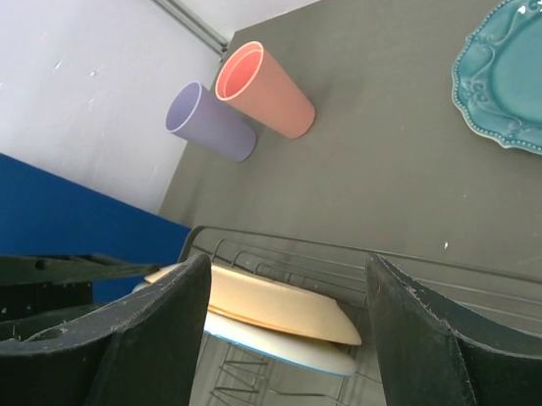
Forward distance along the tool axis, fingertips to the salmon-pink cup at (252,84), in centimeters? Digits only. 33.9
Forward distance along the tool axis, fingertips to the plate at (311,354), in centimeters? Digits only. 1.6
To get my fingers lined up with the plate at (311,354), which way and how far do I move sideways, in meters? 0.014 to the right
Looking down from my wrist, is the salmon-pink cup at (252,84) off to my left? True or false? true
